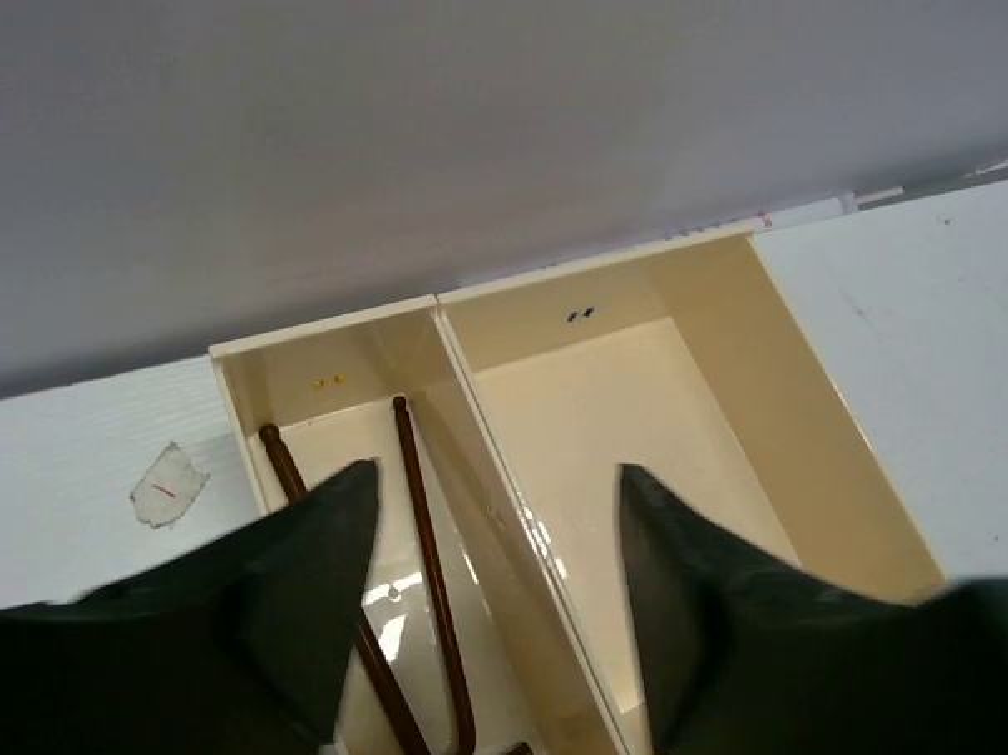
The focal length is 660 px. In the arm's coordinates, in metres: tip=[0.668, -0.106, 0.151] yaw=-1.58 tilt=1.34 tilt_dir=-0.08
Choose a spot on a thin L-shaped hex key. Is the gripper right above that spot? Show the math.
Thin L-shaped hex key: pixel (411, 747)
Where the gripper would land: (413, 579)
Offset right in the picture ≈ 0.004 m
Offset up in the picture ≈ -0.060 m
Picture right, in the arm's axes = (cos(yaw), sin(yaw)) = (cos(-1.58), sin(-1.58)) = (-0.009, -1.000)
Picture up, in the arm's axes = (-sin(yaw), cos(yaw)) = (1.000, -0.009)
Move = offset right · picture right + offset up · picture up = 0.004 · (-0.009, -1.000) + (-0.060) · (1.000, -0.009) = (-0.060, -0.003) m
Target = tip + move = (0.668, -0.106) + (-0.060, -0.003) = (0.608, -0.109) m
Distance to move = √((-0.060)² + (-0.003)²) = 0.060 m
Lined up (within 0.02 m)? 0.060 ≥ 0.02, so no
